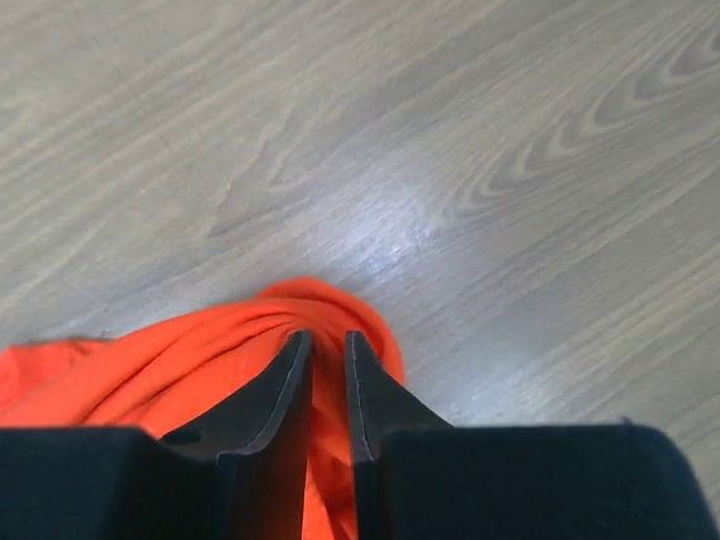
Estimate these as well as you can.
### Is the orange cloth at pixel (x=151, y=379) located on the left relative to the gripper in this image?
yes

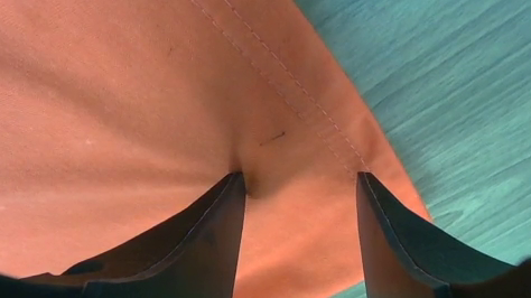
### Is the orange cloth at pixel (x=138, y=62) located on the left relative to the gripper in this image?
yes

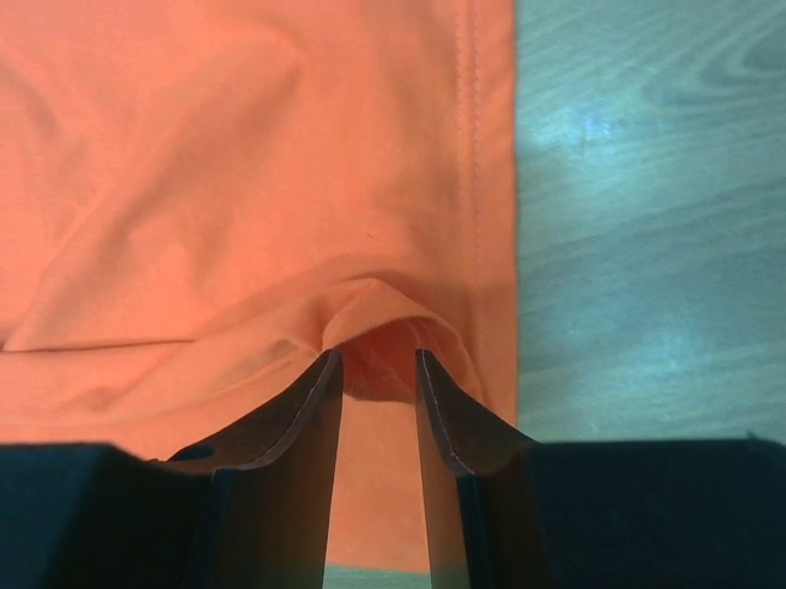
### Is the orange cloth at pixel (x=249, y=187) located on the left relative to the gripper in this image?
yes

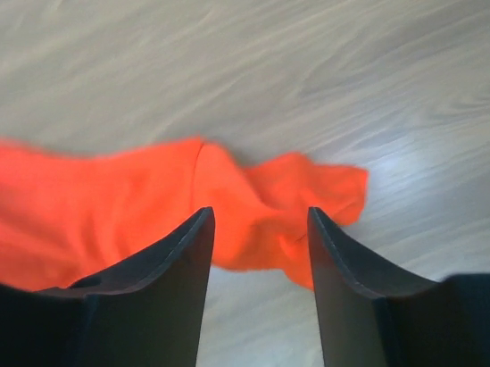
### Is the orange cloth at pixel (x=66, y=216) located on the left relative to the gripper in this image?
yes

